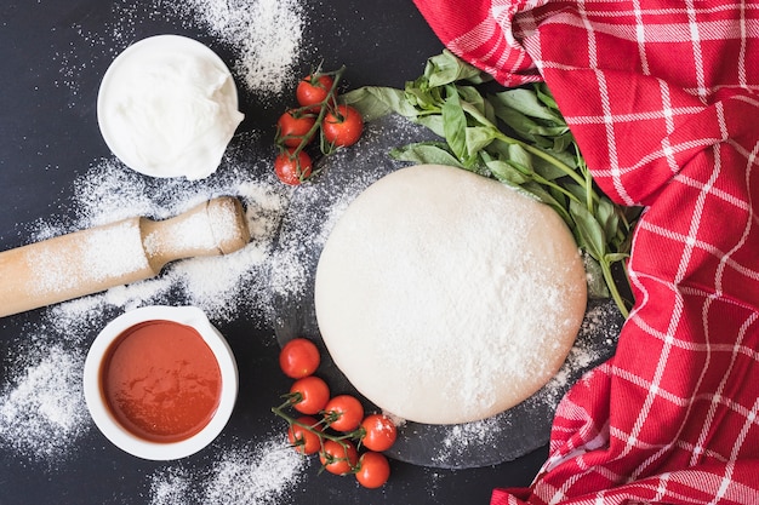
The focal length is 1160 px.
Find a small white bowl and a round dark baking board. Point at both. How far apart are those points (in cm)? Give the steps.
Small white bowl: at (100, 395), depth ≈ 75.9 cm
Round dark baking board: at (302, 313), depth ≈ 80.4 cm
Offset in the image plane ≈ 13.9 cm
Depth offset = 80.4 - 75.9 = 4.5 cm
Total distance = √(offset in the image plane² + depth offset²) = √(13.9² + 4.5²) = 14.6 cm
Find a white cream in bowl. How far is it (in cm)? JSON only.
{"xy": [169, 108], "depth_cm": 74.6}
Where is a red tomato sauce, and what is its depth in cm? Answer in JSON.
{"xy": [161, 380], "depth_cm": 76.6}
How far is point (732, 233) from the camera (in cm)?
73.6
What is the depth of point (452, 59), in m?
0.774
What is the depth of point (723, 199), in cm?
73.4
